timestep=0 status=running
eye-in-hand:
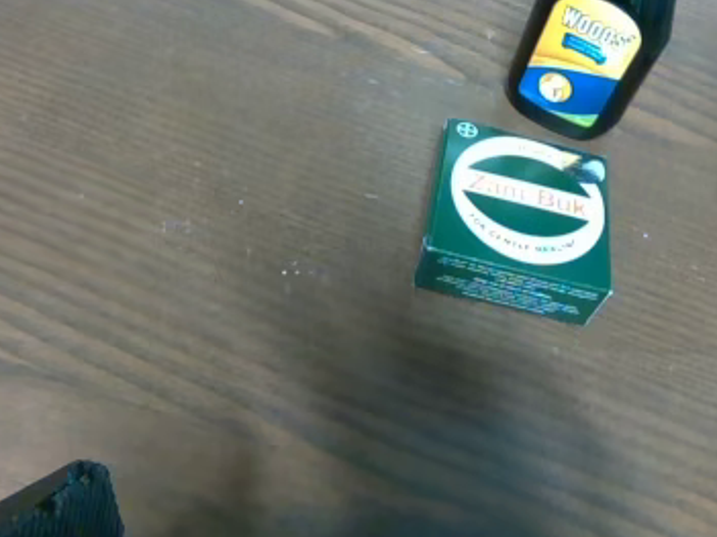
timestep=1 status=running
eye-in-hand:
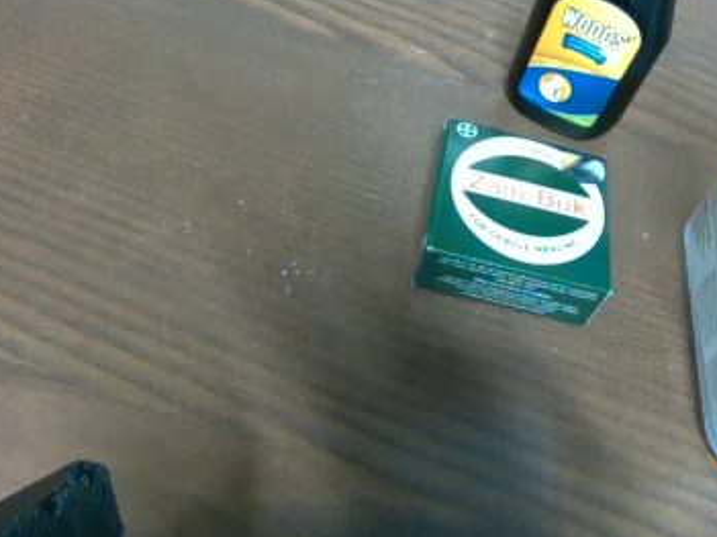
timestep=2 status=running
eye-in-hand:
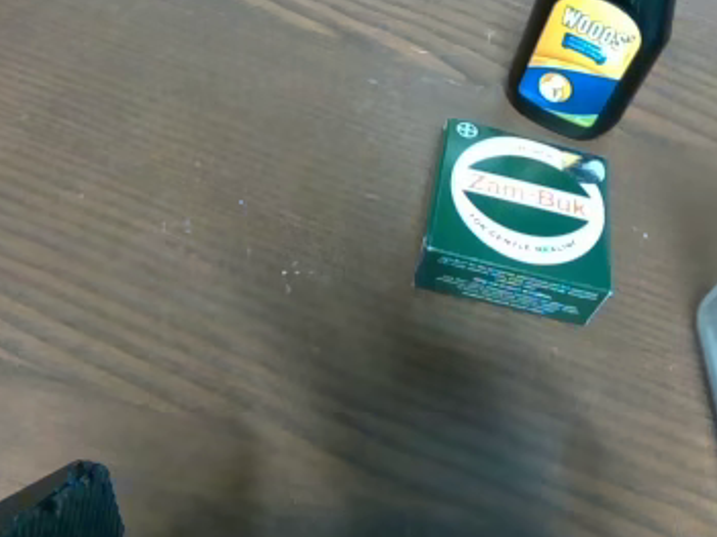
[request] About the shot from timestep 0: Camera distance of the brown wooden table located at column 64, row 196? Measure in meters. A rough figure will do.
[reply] 0.23
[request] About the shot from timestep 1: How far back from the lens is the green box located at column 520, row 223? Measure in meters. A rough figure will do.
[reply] 0.23
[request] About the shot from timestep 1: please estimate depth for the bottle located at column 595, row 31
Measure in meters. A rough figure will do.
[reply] 0.25
